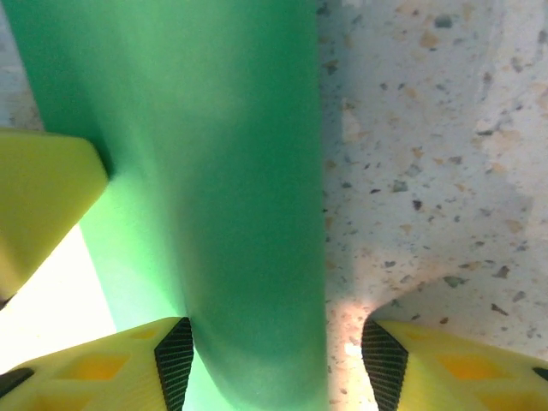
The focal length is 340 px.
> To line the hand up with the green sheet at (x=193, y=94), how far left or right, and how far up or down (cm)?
left: 1.9 cm, up: 6.3 cm
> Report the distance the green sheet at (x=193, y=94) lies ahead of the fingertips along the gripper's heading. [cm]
0.5 cm
